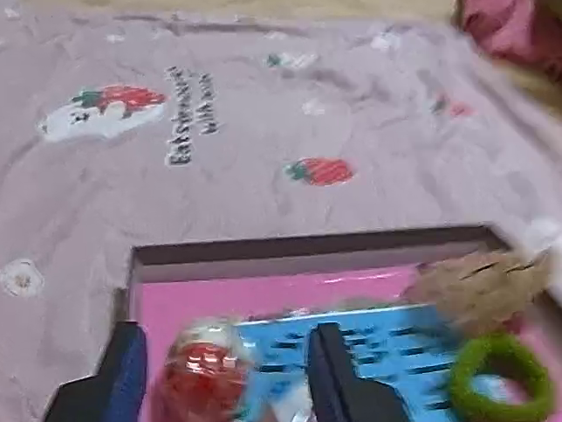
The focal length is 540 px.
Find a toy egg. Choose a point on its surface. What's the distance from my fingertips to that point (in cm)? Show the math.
Where the fingertips would meet: pixel (231, 337), depth ≈ 13.1 cm
Toy egg: pixel (204, 377), depth ≈ 27.2 cm
Ahead = object depth - fingertip depth = 27.2 - 13.1 = 14.1 cm
Right of the fingertips ≈ -1.4 cm
Down from the fingertips ≈ 5.9 cm
Straight-line distance = sqrt(ahead^2 + right^2 + down^2) = sqrt(14.1^2 + (-1.4)^2 + 5.9^2) = 15.3 cm
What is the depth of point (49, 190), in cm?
48.1
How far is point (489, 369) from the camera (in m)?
0.323
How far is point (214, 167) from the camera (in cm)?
54.7
